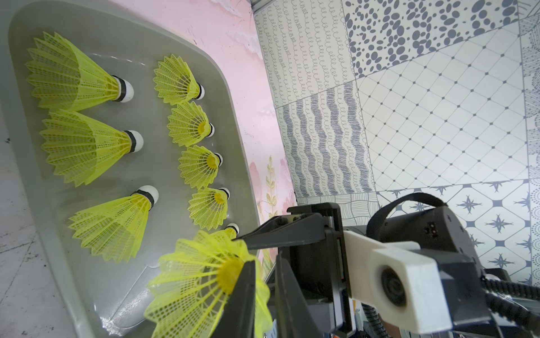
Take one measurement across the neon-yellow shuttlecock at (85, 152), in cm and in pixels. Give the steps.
Real size ≈ 6.4 cm
Endpoints: (75, 185), (96, 120)
Size in pixels = sqrt((96 - 75)^2 + (185 - 120)^2) = 68 px
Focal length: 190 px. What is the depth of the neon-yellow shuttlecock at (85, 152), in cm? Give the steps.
Depth = focal length * real size / size in pixels = 190 * 6.4 / 68 = 17.9 cm
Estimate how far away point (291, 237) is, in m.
0.151
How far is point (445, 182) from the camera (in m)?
0.553
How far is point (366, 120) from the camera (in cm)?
60.9
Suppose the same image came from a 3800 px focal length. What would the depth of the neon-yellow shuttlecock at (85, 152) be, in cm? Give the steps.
Depth = focal length * real size / size in pixels = 3800 * 6.4 / 68 = 357.6 cm
